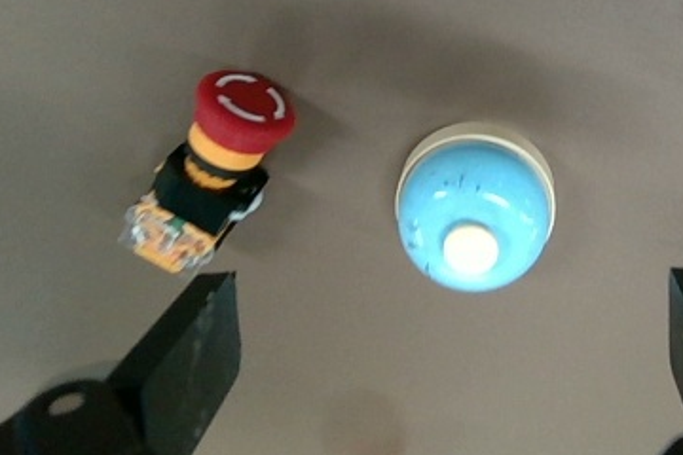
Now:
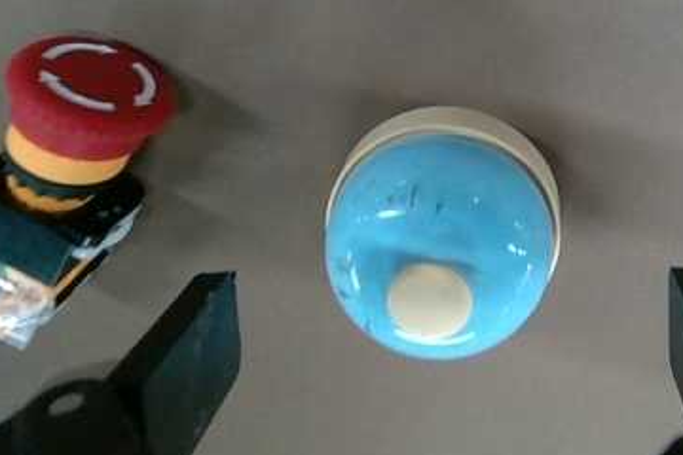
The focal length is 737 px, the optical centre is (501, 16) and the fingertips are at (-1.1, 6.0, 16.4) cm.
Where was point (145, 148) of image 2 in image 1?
[274, 146]
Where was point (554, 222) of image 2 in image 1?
[551, 200]
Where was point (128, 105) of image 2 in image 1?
[270, 118]
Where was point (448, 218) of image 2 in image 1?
[482, 197]
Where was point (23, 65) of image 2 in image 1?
[206, 88]
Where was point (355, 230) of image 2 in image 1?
[420, 203]
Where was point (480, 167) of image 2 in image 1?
[504, 164]
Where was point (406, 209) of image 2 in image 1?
[456, 190]
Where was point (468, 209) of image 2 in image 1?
[496, 191]
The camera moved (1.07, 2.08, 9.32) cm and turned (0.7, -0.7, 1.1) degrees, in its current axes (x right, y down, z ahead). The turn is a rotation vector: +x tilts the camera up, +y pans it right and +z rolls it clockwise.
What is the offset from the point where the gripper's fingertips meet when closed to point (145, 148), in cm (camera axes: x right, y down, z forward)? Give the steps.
Same point in image 1: (274, 146)
Lens distortion: small
Without the rotation = (274, 146) rotated by (-0.7, 0.7, -1.1) degrees = (286, 159)
Disparity in x = 286 - 145 = 141 px
Pixels from centre = 286 - 501 = -215 px
Depth = (focal length · move right - pixels from centre · move ahead) / disparity = (737 · 1.07 - (-215) · 9.32) / 141 = (788.59 - (-2003.8)) / 141 = 2792.39 / 141 = 19.8 cm
Right of the camera = (x - centre x) · depth / focal length = (145 - 501) · 19.8 / 737 = -9.6 cm
Down from the camera = (y - centre y) · depth / focal length = (148 - 16) · 19.8 / 737 = 3.5 cm
From the fingertips = (right, down, depth) - fingertips = (-9.6, 3.5, 19.8) - (-1.1, 6.0, 16.4) = (-8.5, -2.5, 3.4) cm
Between the fingers? no
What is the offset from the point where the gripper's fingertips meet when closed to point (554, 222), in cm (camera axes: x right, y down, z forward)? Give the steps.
Same point in image 1: (551, 200)
Lens distortion: small, but the shift is too small to rely on once the turn is undone
Depth by eye ≈ 19.7 cm
Right of the camera = (x - centre x) · depth / focal length = (554 - 501) · 19.7 / 737 = 1.4 cm
Down from the camera = (y - centre y) · depth / focal length = (222 - 16) · 19.7 / 737 = 5.5 cm
From the fingertips = (right, down, depth) - fingertips = (1.4, 5.5, 19.7) - (-1.1, 6.0, 16.4) = (2.5, -0.5, 3.3) cm
Between the fingers? no
